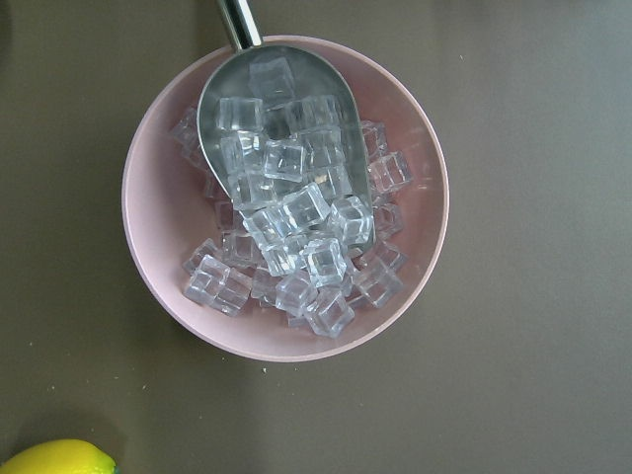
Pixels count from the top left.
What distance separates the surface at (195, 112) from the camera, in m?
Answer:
It's 0.309 m away.
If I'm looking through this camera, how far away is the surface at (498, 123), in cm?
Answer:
38.6 cm, roughly.
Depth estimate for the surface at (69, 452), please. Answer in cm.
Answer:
33.9 cm or so.
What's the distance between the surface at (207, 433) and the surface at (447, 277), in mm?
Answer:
Roughly 239 mm.
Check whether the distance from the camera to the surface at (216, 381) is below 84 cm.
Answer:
yes
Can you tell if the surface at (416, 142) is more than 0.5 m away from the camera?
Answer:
no
